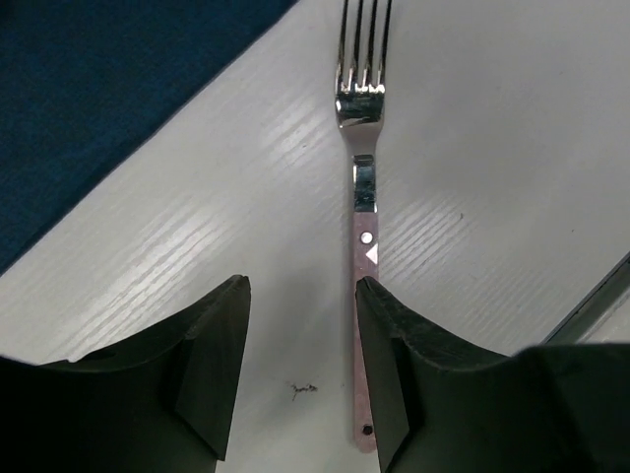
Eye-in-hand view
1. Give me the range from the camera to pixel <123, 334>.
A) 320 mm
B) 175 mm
B)
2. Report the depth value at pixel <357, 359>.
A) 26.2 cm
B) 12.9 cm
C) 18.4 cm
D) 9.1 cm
C)
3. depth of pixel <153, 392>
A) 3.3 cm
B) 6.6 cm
B)
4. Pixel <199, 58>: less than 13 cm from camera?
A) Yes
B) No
B)
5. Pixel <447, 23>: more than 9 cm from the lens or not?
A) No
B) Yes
B)
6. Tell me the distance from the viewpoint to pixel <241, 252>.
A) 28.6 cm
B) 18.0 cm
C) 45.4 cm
B)
